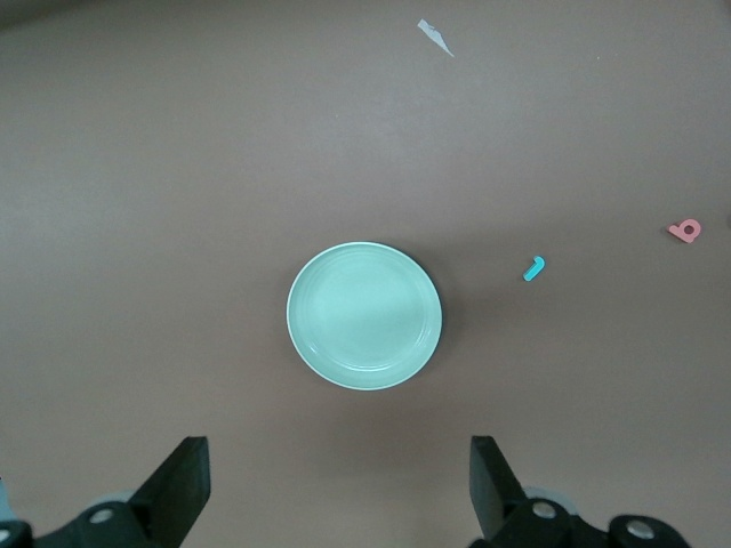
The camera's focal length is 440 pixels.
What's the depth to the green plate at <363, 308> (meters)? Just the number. 0.578
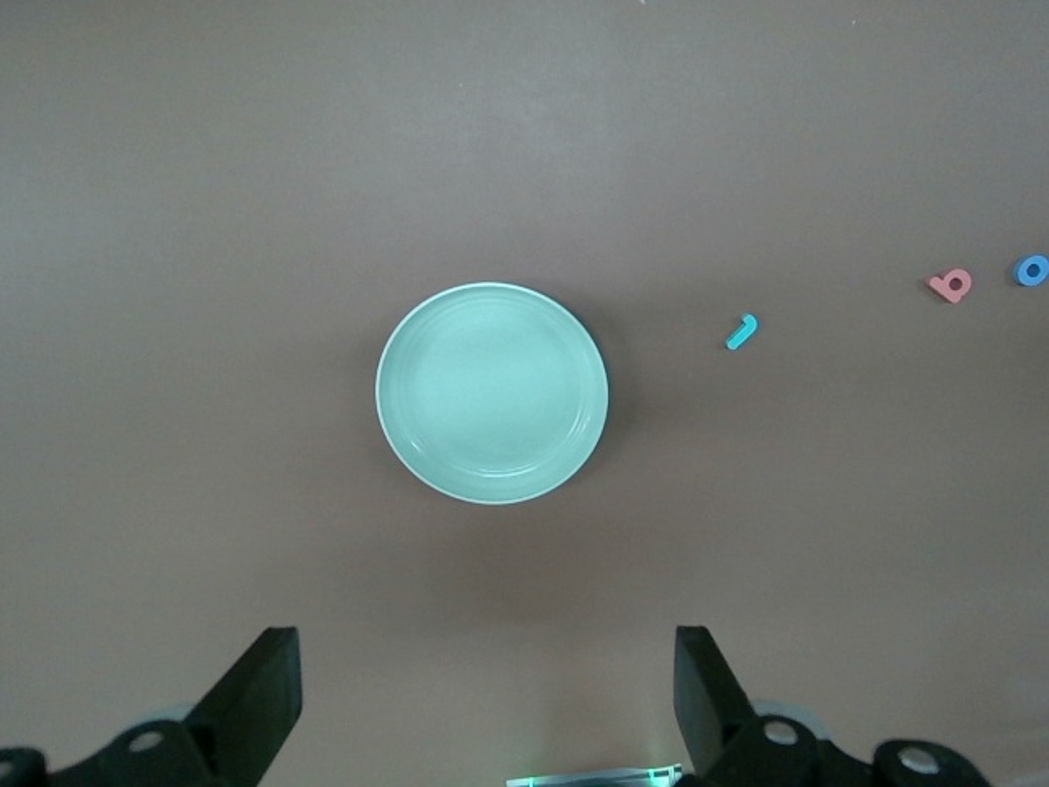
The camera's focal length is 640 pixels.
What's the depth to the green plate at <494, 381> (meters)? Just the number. 0.557
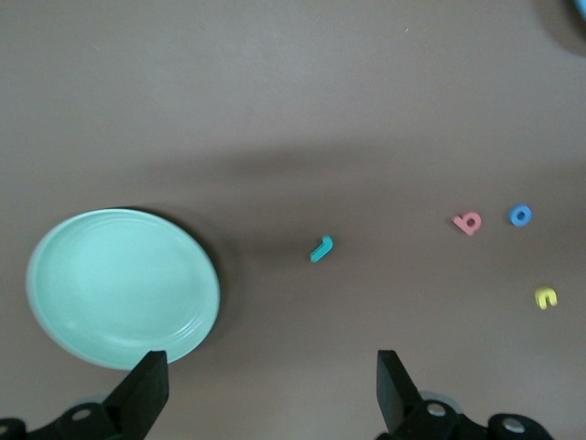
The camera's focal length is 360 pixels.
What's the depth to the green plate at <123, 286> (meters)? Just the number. 0.405
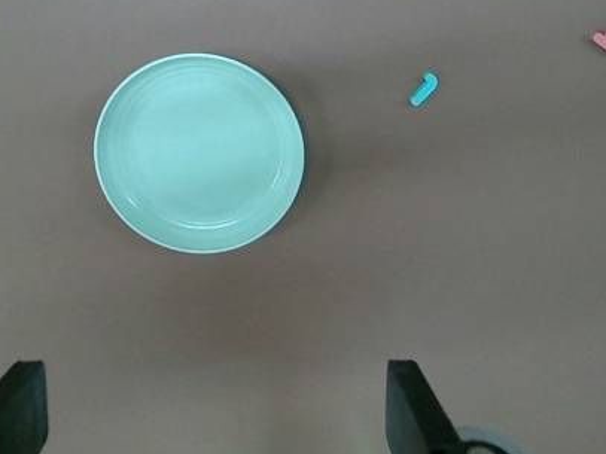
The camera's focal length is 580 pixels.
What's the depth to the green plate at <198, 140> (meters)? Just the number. 0.558
